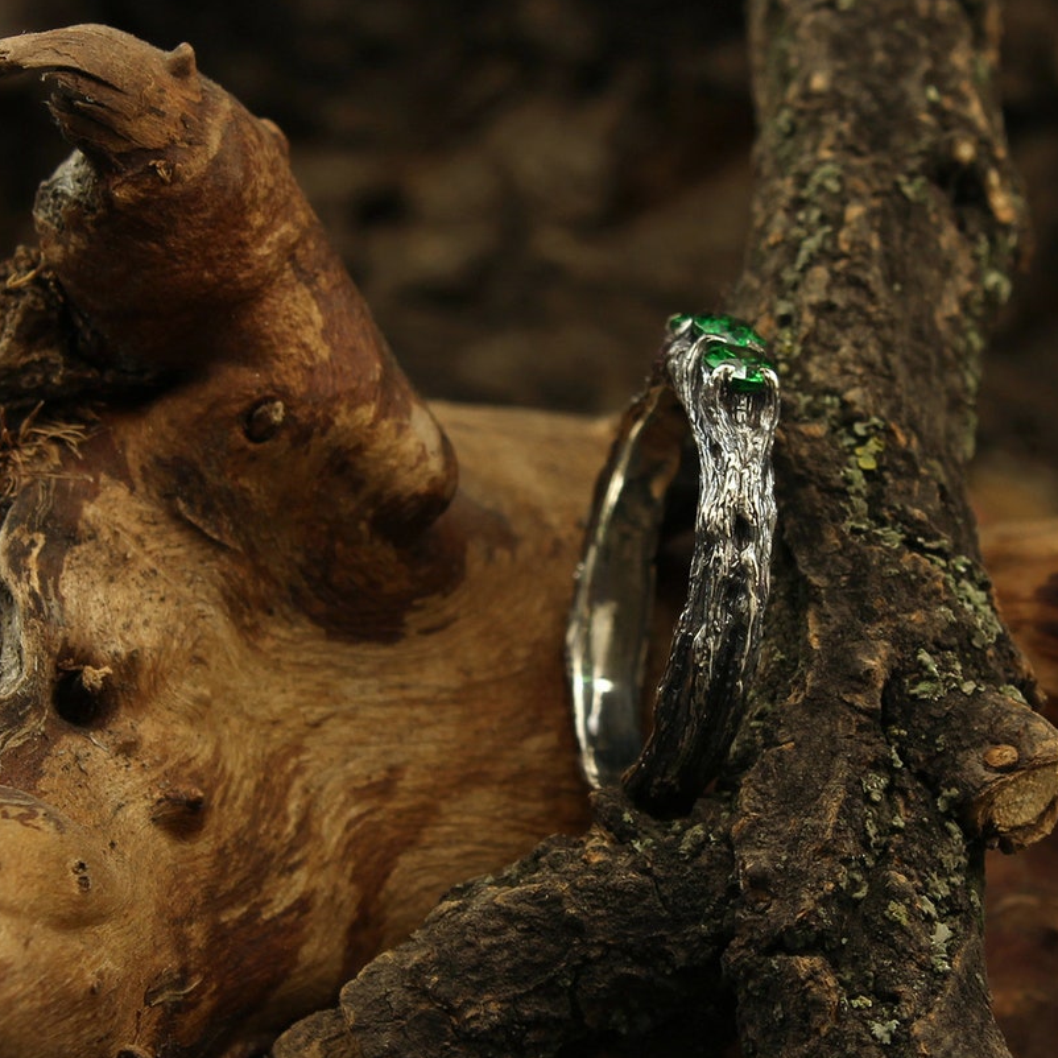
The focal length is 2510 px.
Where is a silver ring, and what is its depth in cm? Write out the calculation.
Position in the image: (724, 567)
Edges: (639, 805), (720, 317)
Apparent span = sqrt((720 - 639)^2 + (805 - 317)^2) = 495 px
Real span ≈ 2.0 cm
Distance = focal length * real span / apparent span = 2510 * 2.0 / 495 = 10.1 cm
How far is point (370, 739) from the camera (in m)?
0.109
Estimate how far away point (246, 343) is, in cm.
10.3
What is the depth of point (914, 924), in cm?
9.7
